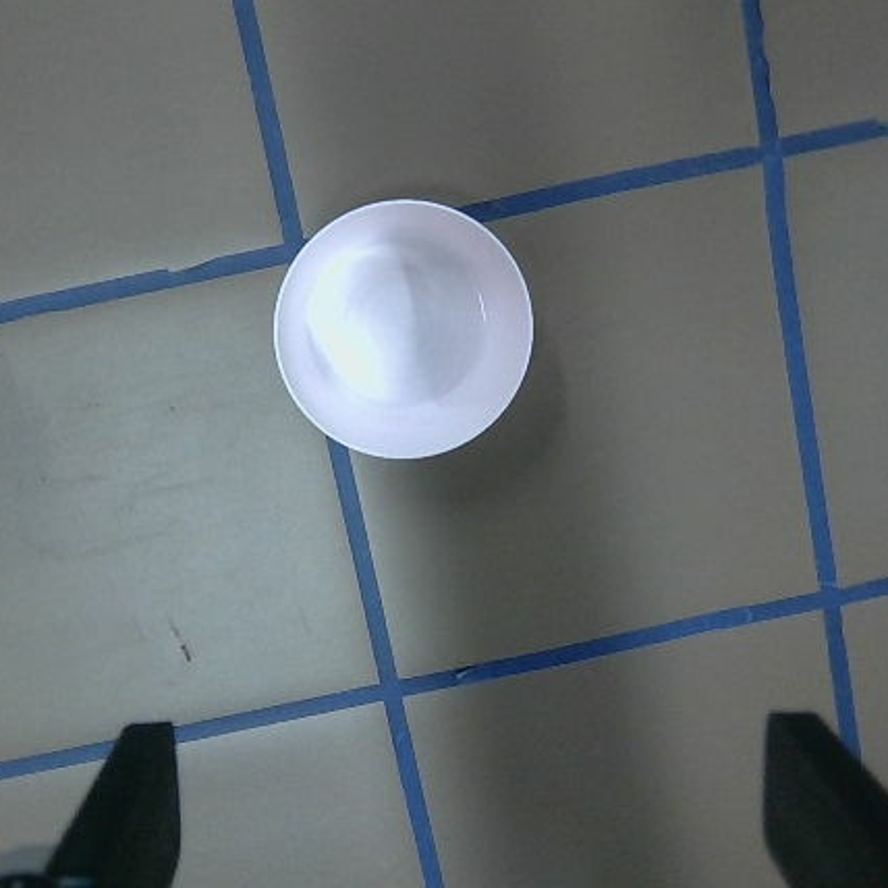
In the plane normal to the approach direction, the tool must move to align with the pale pink-white bowl near (403, 326) by 0.3 inches to the left and 2.1 inches up.
The forward offset of the pale pink-white bowl near (403, 326) from the gripper's fingertips along the gripper's axis is 13.1 inches.
